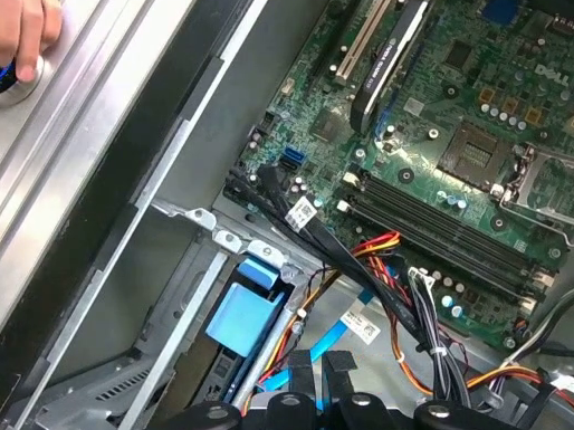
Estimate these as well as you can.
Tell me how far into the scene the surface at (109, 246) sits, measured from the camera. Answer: 19.4 cm
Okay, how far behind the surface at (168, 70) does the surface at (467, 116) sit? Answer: 13.8 cm
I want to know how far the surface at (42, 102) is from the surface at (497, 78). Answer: 38.7 cm
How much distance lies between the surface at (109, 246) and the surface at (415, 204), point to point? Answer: 21.5 cm
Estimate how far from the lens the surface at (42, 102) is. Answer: 39.6 cm
